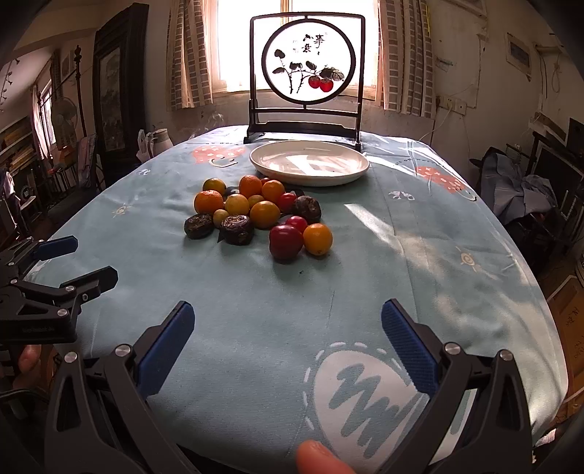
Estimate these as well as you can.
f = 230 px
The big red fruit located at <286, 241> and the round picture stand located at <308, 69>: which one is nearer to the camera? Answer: the big red fruit
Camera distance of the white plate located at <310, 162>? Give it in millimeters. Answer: 495mm
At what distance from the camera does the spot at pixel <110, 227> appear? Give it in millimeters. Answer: 311mm
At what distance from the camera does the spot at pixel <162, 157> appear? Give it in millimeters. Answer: 550mm
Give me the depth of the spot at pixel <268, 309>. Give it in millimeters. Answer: 200mm
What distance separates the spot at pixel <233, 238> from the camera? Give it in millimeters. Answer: 270mm
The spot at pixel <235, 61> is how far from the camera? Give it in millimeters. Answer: 1085mm
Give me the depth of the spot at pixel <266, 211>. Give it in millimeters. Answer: 294mm
